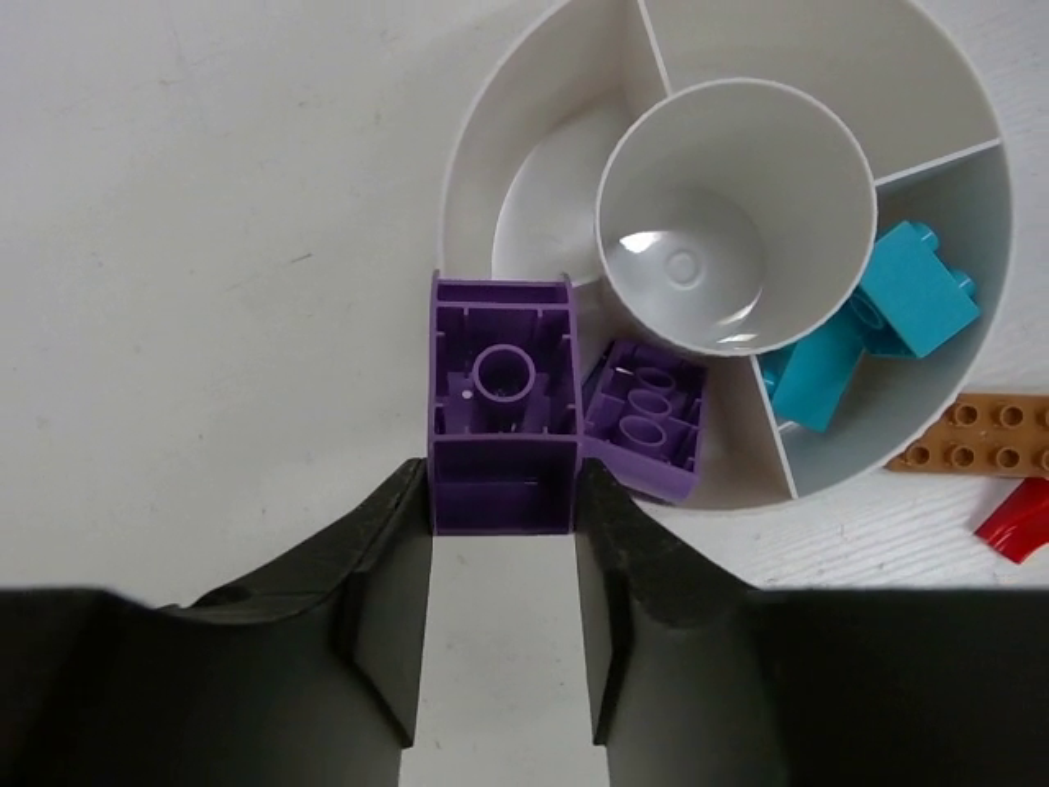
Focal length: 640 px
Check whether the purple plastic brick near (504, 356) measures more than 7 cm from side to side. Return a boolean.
false
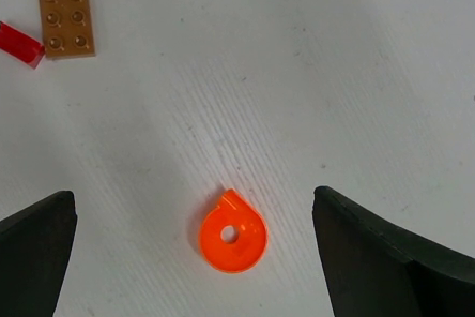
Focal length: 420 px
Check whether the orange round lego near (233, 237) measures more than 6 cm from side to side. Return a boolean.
false
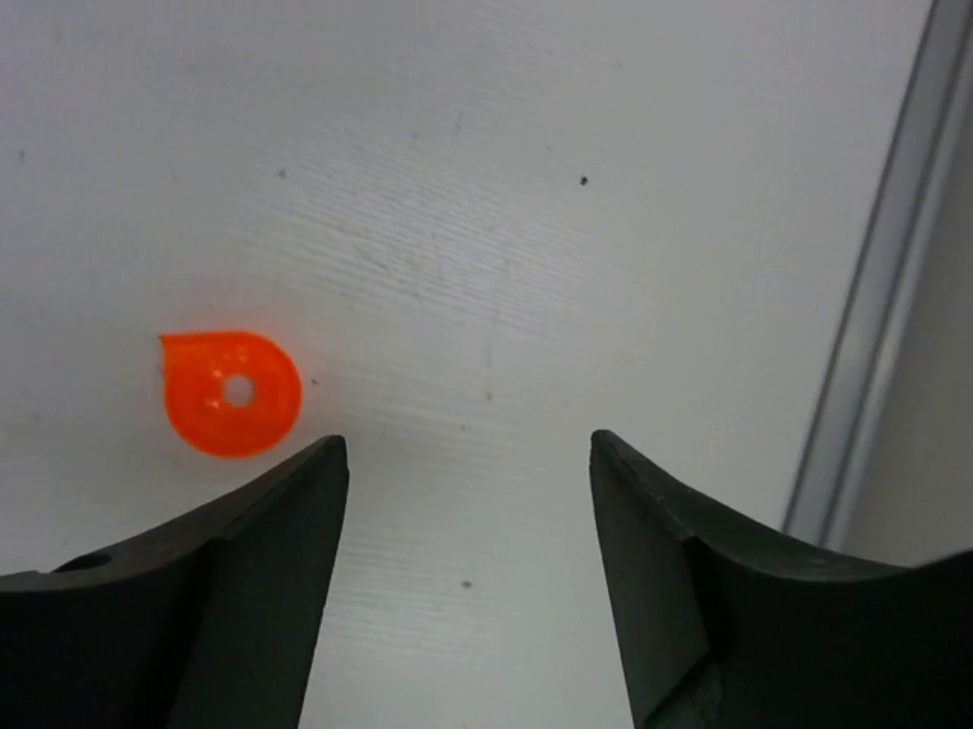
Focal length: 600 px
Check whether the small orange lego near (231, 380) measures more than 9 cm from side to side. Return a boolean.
false
